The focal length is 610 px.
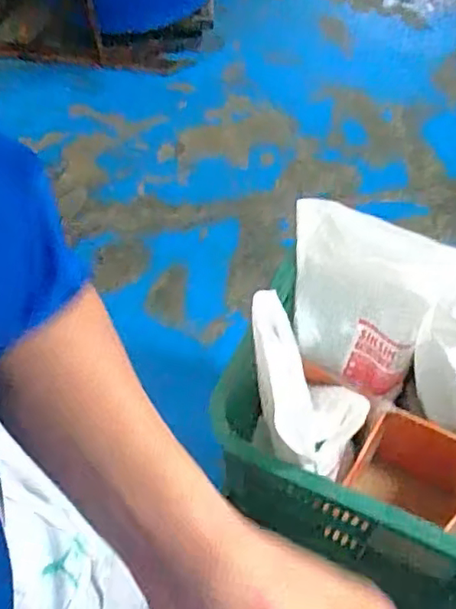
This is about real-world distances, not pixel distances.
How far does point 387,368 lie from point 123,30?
5.200 ft

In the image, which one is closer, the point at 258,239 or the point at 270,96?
the point at 258,239

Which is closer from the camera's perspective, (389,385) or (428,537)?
(428,537)

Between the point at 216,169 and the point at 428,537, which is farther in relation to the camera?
the point at 216,169

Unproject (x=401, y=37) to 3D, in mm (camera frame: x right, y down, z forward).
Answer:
(614, -948, 2116)

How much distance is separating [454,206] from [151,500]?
148.9cm

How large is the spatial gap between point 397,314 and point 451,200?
0.95 m

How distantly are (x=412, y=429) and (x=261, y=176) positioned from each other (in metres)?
1.02

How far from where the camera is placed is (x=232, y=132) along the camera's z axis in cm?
167.3

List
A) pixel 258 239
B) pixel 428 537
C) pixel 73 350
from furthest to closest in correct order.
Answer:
pixel 258 239 > pixel 428 537 > pixel 73 350

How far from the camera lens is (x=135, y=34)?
1.96 meters

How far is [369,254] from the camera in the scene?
0.70m

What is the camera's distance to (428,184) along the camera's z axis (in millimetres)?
1587

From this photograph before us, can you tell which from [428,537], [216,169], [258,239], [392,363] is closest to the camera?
[428,537]

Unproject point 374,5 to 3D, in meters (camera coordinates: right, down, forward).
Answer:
(0.515, -1.050, 2.092)

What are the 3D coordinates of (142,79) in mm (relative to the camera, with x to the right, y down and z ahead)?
(-275, -726, 1917)

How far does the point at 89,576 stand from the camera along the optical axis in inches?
19.17

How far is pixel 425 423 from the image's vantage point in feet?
2.57

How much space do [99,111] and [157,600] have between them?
2.02 meters

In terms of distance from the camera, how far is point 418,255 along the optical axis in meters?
0.70

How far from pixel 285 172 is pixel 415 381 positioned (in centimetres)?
100.2

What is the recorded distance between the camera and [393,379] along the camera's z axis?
0.81 metres

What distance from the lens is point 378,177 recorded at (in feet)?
5.38
